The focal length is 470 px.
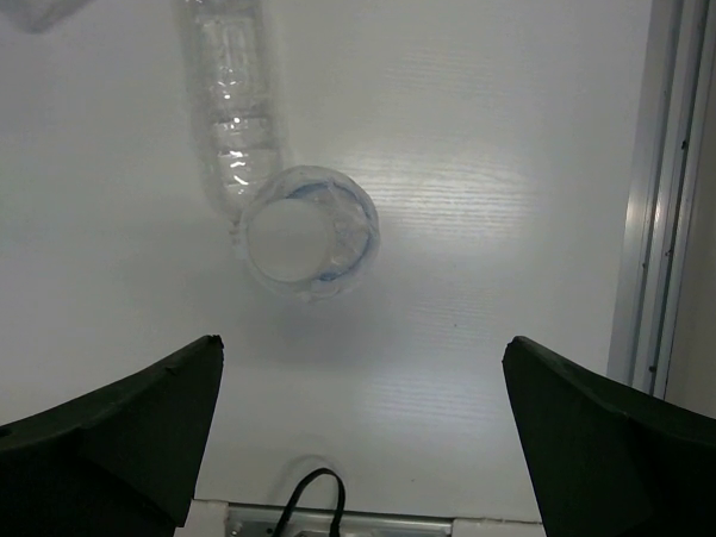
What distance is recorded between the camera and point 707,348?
0.384m

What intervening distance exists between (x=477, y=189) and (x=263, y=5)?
0.739 feet

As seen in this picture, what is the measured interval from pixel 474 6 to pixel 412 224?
0.583ft

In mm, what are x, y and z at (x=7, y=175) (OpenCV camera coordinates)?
(-296, -79, 402)

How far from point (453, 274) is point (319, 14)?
235 mm

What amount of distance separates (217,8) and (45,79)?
0.506 feet

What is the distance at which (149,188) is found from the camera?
397mm

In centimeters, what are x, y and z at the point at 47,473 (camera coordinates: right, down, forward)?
(-4.5, 2.9, 6.7)

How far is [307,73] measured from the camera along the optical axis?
379 mm

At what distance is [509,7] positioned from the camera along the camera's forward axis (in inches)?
14.39

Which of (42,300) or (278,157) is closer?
(278,157)

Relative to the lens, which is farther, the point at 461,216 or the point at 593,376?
the point at 461,216

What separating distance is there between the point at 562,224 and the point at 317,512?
332mm

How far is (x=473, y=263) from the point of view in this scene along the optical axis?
39.0 cm

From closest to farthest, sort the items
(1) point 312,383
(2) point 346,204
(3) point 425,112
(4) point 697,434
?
(4) point 697,434 → (2) point 346,204 → (3) point 425,112 → (1) point 312,383

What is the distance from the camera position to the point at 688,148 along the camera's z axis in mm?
384

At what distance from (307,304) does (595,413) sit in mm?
324

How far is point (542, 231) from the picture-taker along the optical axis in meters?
0.384

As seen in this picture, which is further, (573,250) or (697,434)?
(573,250)

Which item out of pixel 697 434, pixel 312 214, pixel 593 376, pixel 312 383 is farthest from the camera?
pixel 312 383

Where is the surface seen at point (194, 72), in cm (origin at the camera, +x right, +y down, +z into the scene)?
(-13.2, -16.0, 38.4)

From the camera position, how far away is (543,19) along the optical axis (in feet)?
1.198

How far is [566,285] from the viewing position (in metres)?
0.388
